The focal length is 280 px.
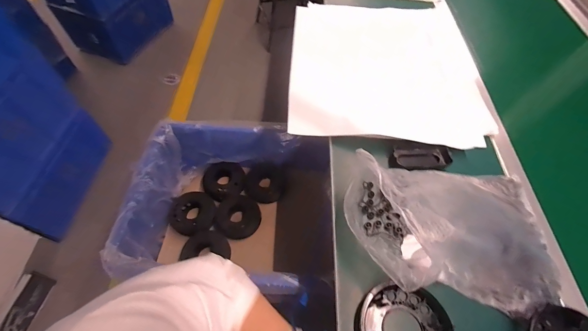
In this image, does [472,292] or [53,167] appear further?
[53,167]

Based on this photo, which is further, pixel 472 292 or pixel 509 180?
pixel 509 180

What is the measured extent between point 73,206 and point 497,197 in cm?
142.3

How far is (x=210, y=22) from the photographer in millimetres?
1993

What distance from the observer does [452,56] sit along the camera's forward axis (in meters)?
0.77

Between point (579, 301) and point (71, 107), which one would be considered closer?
point (579, 301)

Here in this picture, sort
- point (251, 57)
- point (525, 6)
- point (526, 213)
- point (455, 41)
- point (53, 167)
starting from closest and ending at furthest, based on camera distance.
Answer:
point (526, 213), point (455, 41), point (53, 167), point (251, 57), point (525, 6)

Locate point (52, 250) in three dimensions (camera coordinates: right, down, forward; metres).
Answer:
(-0.959, 0.336, 1.117)

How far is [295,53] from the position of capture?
689mm

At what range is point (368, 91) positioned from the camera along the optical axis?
67.0 centimetres

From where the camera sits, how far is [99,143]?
3.964 feet

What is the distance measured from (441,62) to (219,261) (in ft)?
2.43

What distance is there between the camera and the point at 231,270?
37.6 cm

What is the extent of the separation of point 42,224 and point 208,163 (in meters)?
0.67

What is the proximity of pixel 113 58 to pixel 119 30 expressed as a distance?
0.17 m

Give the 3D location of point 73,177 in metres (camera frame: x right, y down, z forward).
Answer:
(-0.889, 0.050, 1.135)

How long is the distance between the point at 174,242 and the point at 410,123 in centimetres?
69.9

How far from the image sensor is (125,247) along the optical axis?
25.12 inches

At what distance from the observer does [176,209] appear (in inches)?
31.59

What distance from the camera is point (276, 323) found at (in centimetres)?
33.3

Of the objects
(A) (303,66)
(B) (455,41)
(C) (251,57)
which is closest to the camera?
(A) (303,66)

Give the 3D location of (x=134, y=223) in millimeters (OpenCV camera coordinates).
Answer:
(-373, 134, 657)

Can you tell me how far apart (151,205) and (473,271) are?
68.5cm
